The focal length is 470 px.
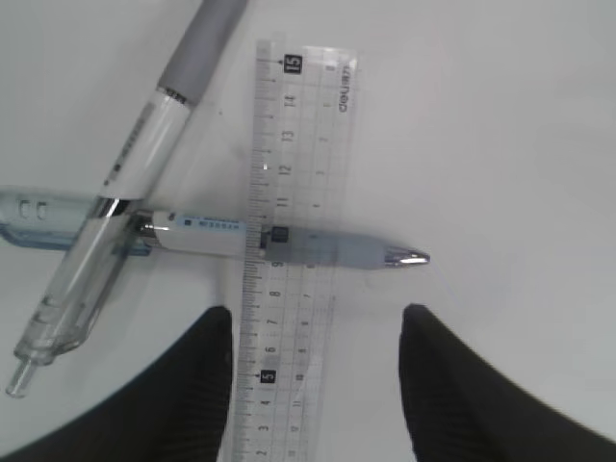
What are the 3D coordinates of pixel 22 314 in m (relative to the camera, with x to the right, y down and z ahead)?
(-0.093, 0.032, 0.156)

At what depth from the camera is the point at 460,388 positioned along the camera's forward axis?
0.080m

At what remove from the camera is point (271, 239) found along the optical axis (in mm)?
151

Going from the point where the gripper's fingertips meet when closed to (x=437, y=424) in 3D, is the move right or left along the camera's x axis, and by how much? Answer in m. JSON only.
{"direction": "right", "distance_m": 0.022}

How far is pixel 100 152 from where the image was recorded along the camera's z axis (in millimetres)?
150

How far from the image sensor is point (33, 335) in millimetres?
132

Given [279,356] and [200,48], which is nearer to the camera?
[200,48]

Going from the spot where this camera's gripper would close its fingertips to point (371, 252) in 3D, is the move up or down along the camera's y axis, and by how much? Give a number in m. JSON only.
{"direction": "up", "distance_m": 0.020}

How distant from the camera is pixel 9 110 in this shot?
14.6 cm

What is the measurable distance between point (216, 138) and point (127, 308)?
0.063 meters

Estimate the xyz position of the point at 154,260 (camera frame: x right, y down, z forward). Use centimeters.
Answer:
(-5.1, 1.5, 15.5)

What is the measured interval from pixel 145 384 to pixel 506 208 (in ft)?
0.419

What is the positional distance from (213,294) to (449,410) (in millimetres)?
95

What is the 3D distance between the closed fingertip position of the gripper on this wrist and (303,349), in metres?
0.044

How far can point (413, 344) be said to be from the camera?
4.12 inches

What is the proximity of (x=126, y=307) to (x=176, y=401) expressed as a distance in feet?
0.292

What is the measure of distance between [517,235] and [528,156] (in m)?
0.027

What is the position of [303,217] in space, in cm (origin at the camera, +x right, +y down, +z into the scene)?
(-0.2, 0.1, 15.3)

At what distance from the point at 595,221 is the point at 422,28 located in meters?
0.089

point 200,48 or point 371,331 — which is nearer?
point 200,48

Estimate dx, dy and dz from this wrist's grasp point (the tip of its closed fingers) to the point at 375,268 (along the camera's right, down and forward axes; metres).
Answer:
(0.020, -0.014, 0.035)

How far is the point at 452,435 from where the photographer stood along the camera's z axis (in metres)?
0.082

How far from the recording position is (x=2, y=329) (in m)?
0.156

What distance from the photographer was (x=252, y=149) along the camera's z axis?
0.152m
